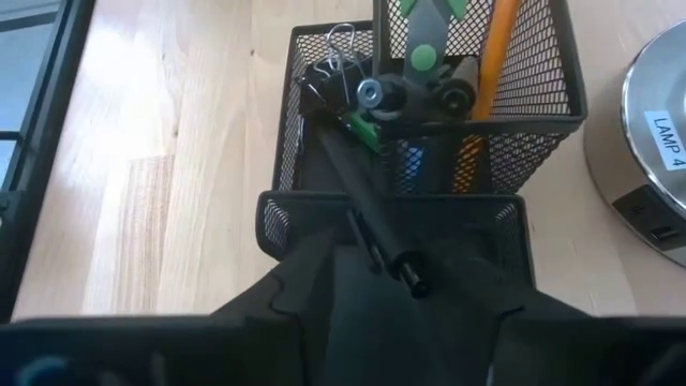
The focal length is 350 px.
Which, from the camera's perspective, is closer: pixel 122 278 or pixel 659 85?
pixel 659 85

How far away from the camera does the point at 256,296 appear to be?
6.4 centimetres

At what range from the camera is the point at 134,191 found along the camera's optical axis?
21.7 cm

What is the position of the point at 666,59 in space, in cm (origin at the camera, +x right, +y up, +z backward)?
(14.9, 6.1, -15.9)

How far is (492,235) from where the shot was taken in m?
0.140

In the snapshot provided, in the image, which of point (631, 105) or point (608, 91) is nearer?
point (631, 105)

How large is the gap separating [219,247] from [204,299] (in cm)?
2.9

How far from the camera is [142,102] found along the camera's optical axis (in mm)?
243

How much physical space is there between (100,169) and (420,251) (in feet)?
0.746

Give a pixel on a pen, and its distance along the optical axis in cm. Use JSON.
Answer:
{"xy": [384, 227], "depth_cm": 10.8}

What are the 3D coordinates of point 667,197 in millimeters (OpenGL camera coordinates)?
(134, -2, -142)

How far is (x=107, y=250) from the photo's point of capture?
205 millimetres

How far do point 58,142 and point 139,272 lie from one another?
0.128 m

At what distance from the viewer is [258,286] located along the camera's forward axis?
6.8 cm

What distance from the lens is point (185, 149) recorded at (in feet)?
0.730

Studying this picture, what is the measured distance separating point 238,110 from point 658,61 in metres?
0.225

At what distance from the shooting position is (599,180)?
17.3cm

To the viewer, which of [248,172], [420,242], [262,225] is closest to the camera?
[420,242]
